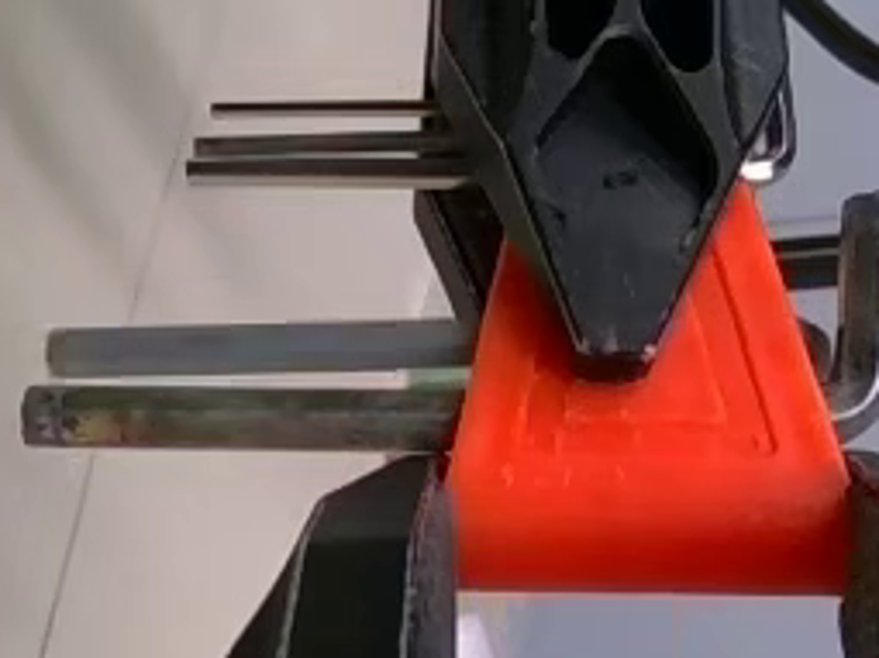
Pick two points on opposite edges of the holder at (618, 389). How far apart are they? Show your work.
Actual size ~ 2.5 cm
Edges: (470, 389), (822, 389)
Apparent size = 822 - 470 = 352 px
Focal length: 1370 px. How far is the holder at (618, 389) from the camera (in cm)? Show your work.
Depth = focal length * actual size / apparent size = 1370 * 2.5 / 352 = 9.7 cm
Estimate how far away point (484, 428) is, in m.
0.10
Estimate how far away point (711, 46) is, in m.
0.10
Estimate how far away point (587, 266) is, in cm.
10.0
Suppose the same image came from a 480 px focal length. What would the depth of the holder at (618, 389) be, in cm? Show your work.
Depth = focal length * actual size / apparent size = 480 * 2.5 / 352 = 3.4 cm
